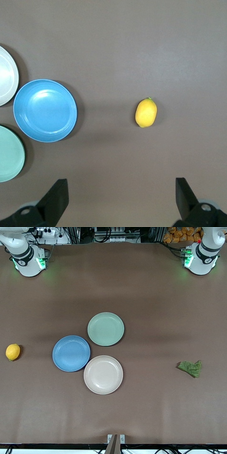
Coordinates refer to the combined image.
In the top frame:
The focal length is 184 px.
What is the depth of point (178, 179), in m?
0.141
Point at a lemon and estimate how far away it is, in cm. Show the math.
Location: (146, 112)
Edges: (142, 128), (150, 97)
Apparent span = sqrt((150 - 142)^2 + (128 - 97)^2) = 32 px
Real span ≈ 9.1 cm
Depth = focal length * real span / apparent span = 184 * 9.1 / 32 = 52.3 cm
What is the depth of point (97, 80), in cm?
57.6
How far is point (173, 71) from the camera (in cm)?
56.7
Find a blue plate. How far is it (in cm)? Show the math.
Location: (45, 110)
Edges: (13, 111), (76, 111)
Apparent span = 76 - 13 = 63 px
Real span ≈ 19.8 cm
Depth = focal length * real span / apparent span = 184 * 19.8 / 63 = 57.8 cm
